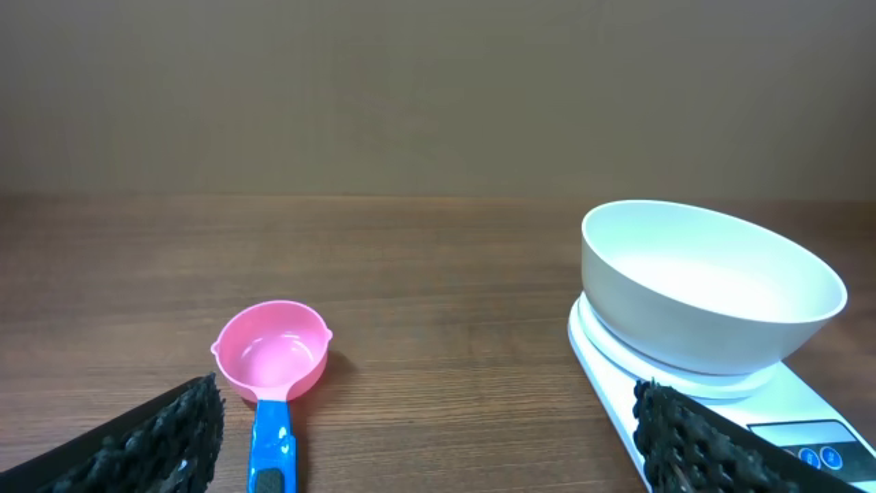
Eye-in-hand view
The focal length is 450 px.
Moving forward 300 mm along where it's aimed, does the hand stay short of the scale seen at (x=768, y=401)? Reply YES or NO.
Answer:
NO
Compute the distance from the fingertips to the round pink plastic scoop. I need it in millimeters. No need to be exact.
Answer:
275 mm
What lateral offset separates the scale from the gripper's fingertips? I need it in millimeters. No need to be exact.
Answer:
Right: 224 mm
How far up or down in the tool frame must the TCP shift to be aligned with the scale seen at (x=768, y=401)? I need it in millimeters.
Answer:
Down: 153 mm
